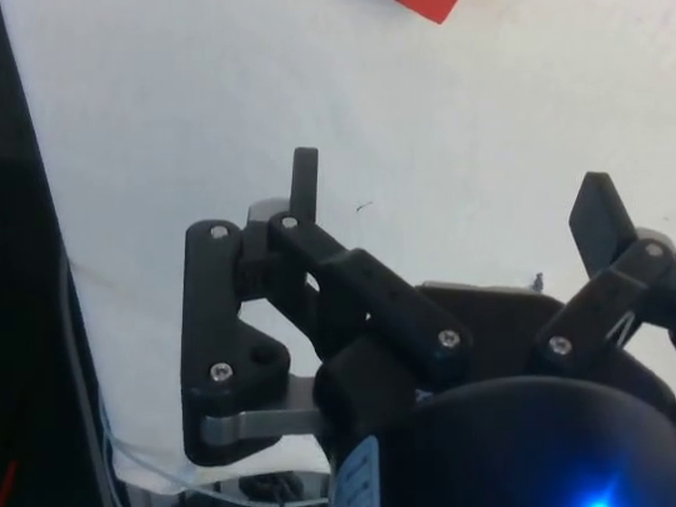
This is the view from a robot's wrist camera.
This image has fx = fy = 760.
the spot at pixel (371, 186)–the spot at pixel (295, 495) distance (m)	0.445
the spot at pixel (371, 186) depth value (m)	0.564
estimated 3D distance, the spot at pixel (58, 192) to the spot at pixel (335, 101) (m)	0.226
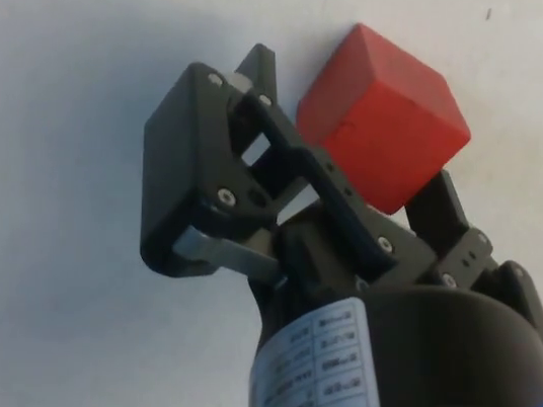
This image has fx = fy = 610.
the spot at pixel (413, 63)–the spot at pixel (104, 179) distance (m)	0.162
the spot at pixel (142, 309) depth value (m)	0.380
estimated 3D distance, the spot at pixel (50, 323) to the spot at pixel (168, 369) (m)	0.084
